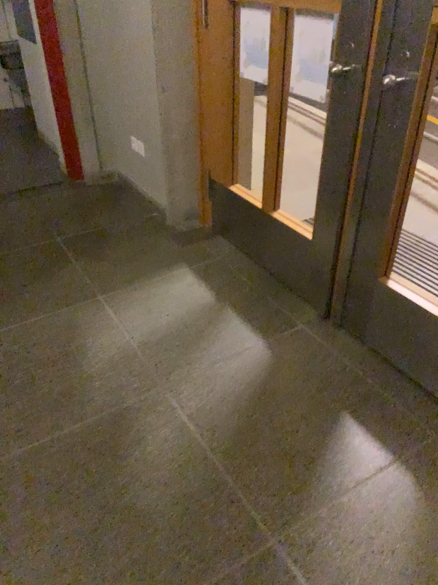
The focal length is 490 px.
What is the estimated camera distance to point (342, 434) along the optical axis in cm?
165

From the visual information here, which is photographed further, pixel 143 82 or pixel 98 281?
pixel 143 82

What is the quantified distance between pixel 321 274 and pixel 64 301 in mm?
1200

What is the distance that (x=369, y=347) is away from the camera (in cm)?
198

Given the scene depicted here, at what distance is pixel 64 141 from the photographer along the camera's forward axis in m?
3.33

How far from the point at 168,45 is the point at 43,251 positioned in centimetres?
127

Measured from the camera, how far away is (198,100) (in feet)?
8.22

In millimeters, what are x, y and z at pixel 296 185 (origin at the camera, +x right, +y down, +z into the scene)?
(574, -738, 3564)

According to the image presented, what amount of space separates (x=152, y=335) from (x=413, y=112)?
4.24 ft

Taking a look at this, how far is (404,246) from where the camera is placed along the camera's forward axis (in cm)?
188

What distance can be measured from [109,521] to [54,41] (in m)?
2.73

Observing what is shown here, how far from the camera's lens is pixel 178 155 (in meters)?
2.75

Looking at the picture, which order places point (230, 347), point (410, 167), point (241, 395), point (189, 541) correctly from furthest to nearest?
point (230, 347), point (241, 395), point (410, 167), point (189, 541)

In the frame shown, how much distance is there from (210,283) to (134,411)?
2.81ft

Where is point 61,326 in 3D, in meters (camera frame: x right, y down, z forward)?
(-0.69, 0.18, 2.15)

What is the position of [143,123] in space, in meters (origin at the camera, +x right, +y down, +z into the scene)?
(-0.43, -0.95, 2.84)

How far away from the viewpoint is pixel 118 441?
164 centimetres

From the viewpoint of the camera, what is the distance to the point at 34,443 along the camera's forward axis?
164 centimetres

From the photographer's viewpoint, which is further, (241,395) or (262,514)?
(241,395)

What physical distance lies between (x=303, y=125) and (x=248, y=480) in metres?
3.36

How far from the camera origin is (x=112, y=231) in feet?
9.48

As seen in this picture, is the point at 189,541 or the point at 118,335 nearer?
the point at 189,541

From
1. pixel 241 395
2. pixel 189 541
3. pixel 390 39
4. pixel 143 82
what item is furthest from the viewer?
pixel 143 82
